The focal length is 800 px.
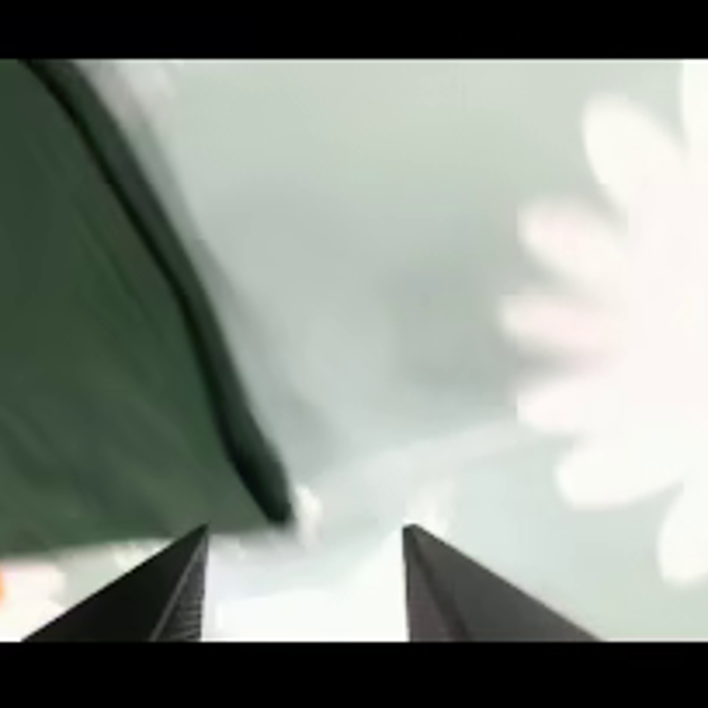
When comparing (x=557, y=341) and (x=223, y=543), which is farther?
(x=223, y=543)

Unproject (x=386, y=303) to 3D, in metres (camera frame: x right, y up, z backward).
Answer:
(0.008, 0.012, -0.192)

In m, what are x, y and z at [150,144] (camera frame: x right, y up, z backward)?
(-0.052, 0.054, -0.203)

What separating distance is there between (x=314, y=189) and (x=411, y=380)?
0.170 ft

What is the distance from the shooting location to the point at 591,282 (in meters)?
0.169

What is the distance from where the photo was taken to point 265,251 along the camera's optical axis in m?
0.201

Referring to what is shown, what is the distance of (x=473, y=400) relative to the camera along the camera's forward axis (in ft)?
0.631

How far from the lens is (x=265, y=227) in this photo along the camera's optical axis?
0.651ft

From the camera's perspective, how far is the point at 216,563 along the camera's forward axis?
261 millimetres

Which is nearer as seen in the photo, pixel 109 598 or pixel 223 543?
pixel 109 598

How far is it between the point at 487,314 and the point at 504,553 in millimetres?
66

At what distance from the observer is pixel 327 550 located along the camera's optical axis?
235mm

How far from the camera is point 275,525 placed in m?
0.241

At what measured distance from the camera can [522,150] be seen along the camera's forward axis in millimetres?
166

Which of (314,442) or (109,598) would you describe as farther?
(314,442)

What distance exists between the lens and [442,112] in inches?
6.64

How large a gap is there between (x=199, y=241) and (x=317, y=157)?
0.042m

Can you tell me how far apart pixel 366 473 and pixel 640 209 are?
0.098 m

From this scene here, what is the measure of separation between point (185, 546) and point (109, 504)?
0.114m

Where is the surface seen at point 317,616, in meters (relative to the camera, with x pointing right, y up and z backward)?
(-0.012, -0.084, -0.250)
